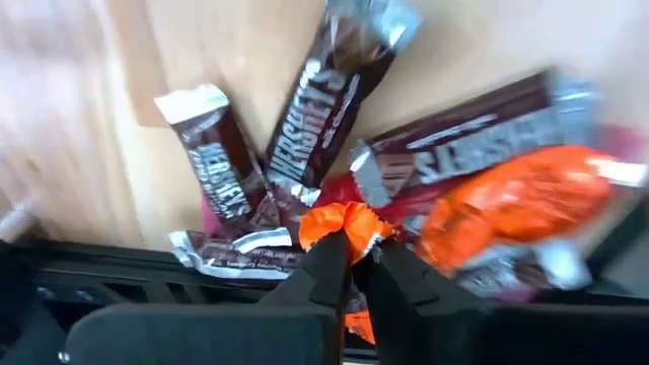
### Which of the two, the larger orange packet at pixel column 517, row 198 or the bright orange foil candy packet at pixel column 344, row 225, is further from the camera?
Looks like the larger orange packet.

